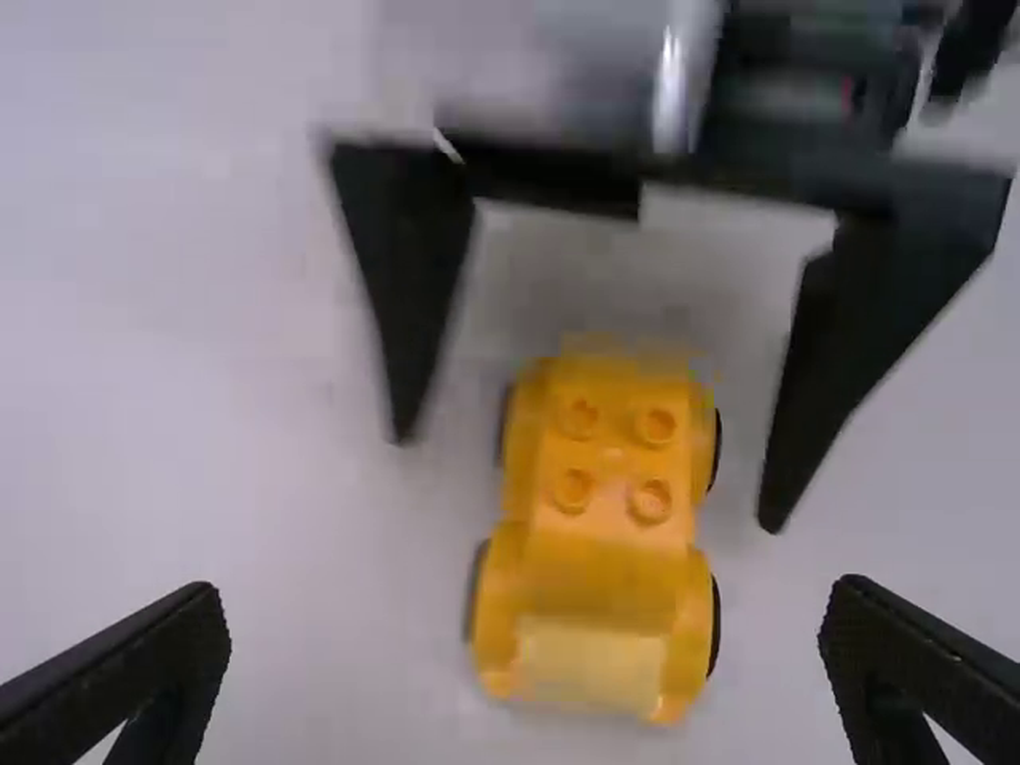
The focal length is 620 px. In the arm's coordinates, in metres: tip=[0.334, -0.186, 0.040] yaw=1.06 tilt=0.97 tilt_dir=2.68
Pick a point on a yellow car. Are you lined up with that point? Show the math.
Yellow car: at (596, 604)
Spot straight below the gripper: (539, 644)
Offset right in the picture ~ 0.011 m
Offset up in the picture ~ 0.006 m
Picture right, in the arm's axes = (cos(yaw), sin(yaw)) = (cos(1.06), sin(1.06)) = (0.489, 0.872)
Picture up, in the arm's axes = (-sin(yaw), cos(yaw)) = (-0.872, 0.489)
Move = offset right * picture right + offset up * picture up = 0.011 * (0.489, 0.872) + 0.006 * (-0.872, 0.489) = (0.000, 0.013) m
Goal = tip + move = (0.334, -0.186) + (0.000, 0.013) = (0.334, -0.173) m
Length of the move = sqrt(0.000**2 + 0.013**2) = 0.013 m
Lined up (within 0.02 m)? 0.013 < 0.02, so yes
